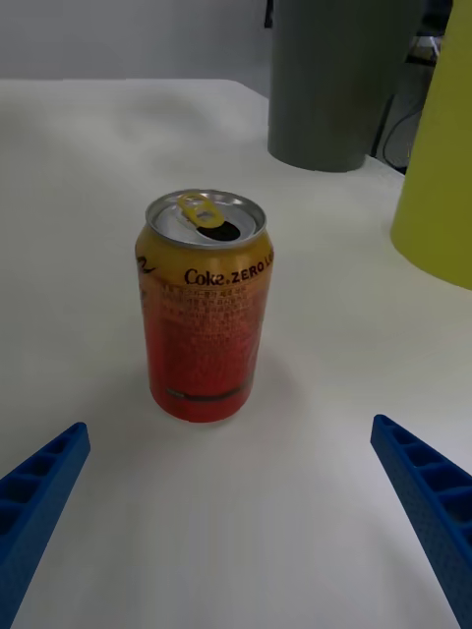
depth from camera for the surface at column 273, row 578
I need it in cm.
17.6
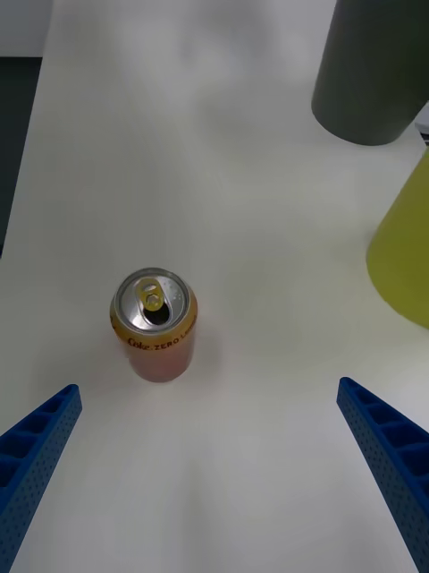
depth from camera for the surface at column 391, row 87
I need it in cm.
46.9
